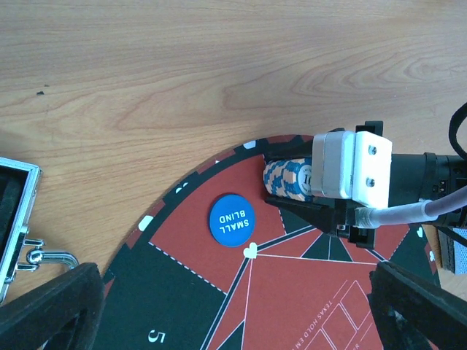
(1) How far must you still advance to be level with the blue button?
Solution: 6.1 inches
